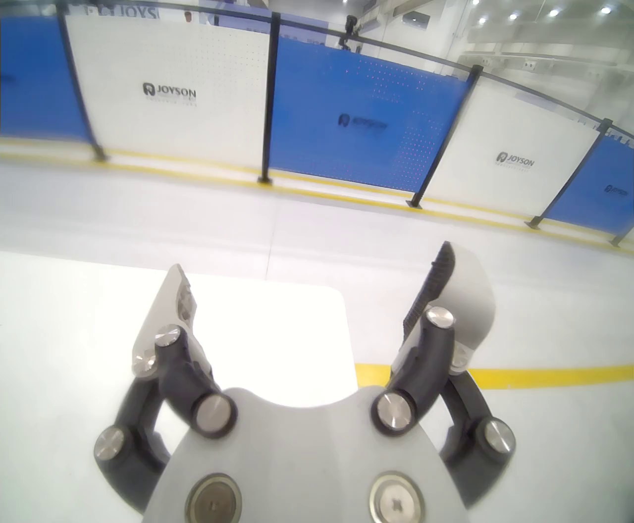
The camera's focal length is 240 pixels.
Operator: Can you see whether point (x=426, y=127) or point (x=191, y=75) is farther from the camera?
Options: point (x=191, y=75) | point (x=426, y=127)
Robot: point (x=426, y=127)
Operator: Depth reading at point (x=562, y=181)?
Options: 2.1 metres | 3.1 metres
Robot: 2.1 metres
Operator: Of point (x=567, y=223) and point (x=423, y=108), which has the smaller depth?
Options: point (x=423, y=108) | point (x=567, y=223)
Robot: point (x=423, y=108)
Operator: Report the depth value at point (x=337, y=189).
Options: 2.1 metres | 1.2 metres | 0.7 metres
Robot: 2.1 metres
Operator: From point (x=337, y=189), how far is point (x=423, y=108)?
Options: 0.9 metres | 0.5 metres
Robot: 0.9 metres
Operator: What is the depth value of point (x=77, y=104)?
Options: 1.7 metres | 6.1 metres | 11.5 metres | 3.2 metres
Robot: 1.7 metres
